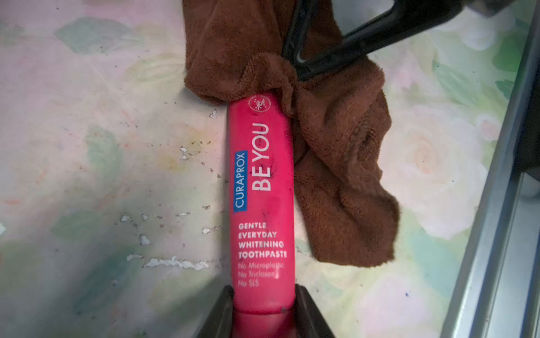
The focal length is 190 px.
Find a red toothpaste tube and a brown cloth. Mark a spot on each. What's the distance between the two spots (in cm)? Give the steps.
Red toothpaste tube: pixel (259, 126), depth ≈ 9.8 cm
Brown cloth: pixel (336, 108), depth ≈ 9.9 cm
Difference across the image ≈ 4.1 cm
Depth difference = 9.9 - 9.8 = 0.1 cm
Distance = √(difference across the image² + depth difference²) = √(4.1² + 0.1²) = 4.1 cm
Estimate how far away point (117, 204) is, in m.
0.102
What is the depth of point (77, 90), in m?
0.115
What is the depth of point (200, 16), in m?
0.132
